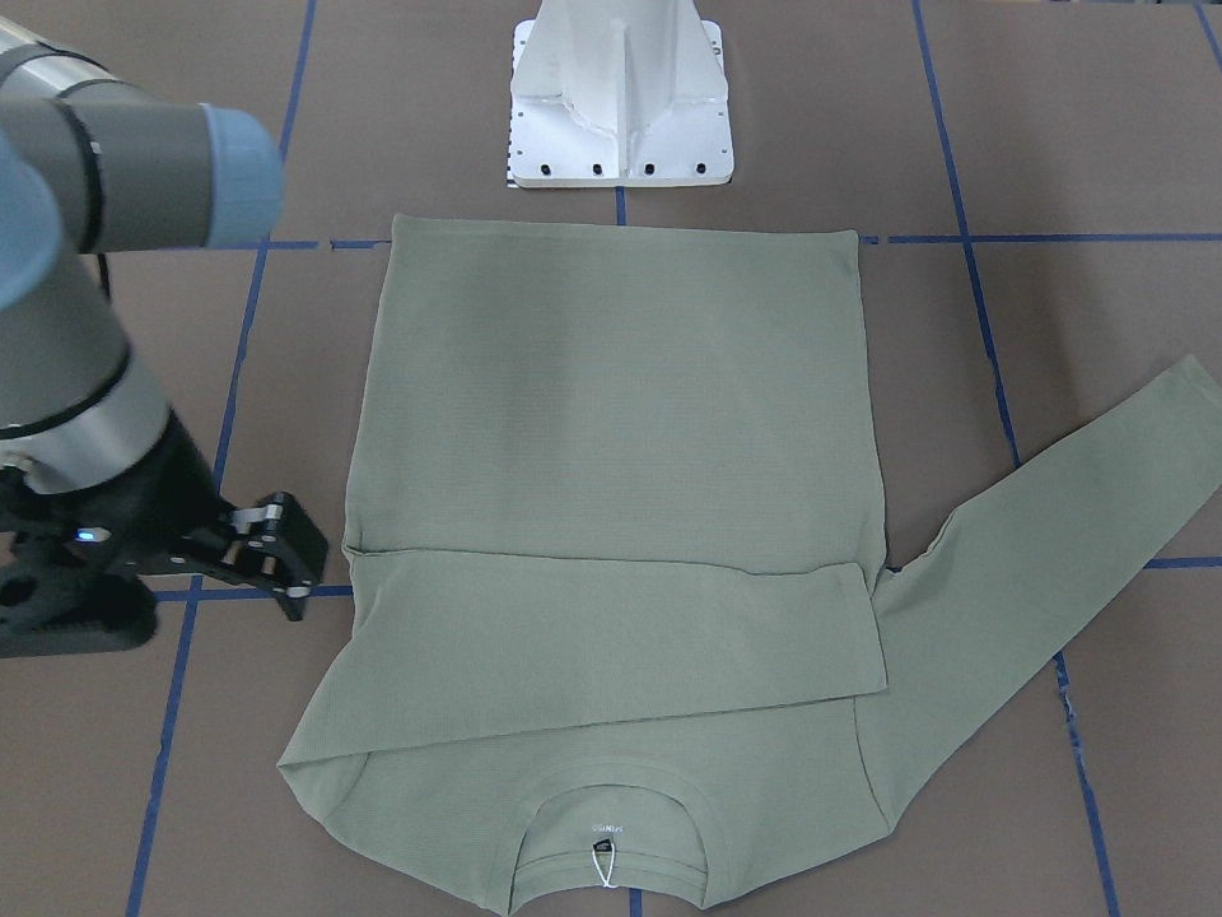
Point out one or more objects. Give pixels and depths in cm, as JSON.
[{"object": "green long-sleeve shirt", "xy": [633, 632], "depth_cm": 80.8}]
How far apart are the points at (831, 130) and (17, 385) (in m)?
0.94
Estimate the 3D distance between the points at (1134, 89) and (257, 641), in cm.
120.8
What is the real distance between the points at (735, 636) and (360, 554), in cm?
35.6
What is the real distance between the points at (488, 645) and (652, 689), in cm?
15.5
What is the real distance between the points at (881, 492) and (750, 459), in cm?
13.5
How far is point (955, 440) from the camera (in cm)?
91.5
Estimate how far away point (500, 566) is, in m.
0.82
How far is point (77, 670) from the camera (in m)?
0.78
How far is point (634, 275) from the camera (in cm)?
97.4
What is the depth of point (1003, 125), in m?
1.10
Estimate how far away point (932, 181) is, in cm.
106.0
